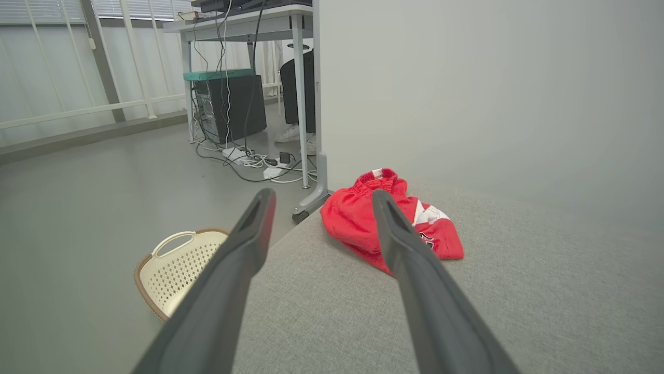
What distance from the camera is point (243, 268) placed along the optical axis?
7.2 centimetres

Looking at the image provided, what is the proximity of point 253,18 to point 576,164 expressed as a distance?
125.5cm

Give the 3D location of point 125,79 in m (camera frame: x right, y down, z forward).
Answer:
(-1.926, -0.966, 2.305)

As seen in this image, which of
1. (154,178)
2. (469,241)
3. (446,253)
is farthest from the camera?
(154,178)

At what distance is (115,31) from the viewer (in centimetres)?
214.2

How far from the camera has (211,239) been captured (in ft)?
2.417

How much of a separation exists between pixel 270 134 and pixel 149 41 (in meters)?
1.605

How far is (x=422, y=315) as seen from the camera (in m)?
0.061

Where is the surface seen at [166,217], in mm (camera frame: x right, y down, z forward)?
(-730, 160, 1117)

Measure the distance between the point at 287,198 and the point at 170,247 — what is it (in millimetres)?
518

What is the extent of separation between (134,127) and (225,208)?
6.507 ft

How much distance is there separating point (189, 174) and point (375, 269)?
149.6 cm

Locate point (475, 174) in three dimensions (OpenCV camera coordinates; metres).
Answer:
(0.424, -0.021, 0.732)

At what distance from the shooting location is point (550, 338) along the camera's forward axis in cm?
21.2

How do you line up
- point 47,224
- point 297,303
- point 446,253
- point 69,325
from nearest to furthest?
point 297,303 → point 446,253 → point 69,325 → point 47,224

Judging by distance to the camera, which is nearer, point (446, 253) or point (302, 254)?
point (446, 253)

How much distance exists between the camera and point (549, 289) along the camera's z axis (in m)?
0.256

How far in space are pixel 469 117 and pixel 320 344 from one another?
681 mm

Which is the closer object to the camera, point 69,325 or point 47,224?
point 69,325

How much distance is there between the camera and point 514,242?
0.325 metres

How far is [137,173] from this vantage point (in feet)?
5.101

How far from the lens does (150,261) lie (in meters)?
0.650

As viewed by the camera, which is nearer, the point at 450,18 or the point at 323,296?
the point at 323,296
